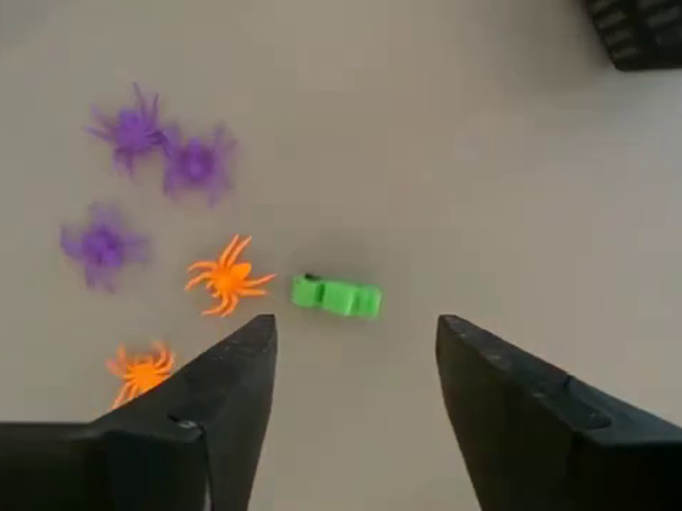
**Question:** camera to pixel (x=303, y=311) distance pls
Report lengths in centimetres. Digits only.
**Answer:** 18.2

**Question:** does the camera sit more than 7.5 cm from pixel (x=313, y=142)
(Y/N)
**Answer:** Y

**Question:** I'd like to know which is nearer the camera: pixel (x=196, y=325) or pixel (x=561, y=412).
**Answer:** pixel (x=561, y=412)

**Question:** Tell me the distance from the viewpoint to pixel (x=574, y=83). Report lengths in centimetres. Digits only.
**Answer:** 19.9

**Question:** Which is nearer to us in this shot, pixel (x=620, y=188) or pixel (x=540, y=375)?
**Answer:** pixel (x=540, y=375)

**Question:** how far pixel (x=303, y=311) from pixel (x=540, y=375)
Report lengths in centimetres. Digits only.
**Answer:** 11.6

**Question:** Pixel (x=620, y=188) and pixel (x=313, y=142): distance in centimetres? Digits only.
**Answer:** 13.5

